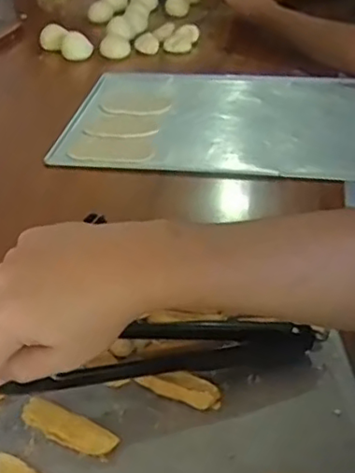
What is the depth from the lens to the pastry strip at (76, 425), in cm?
51.8
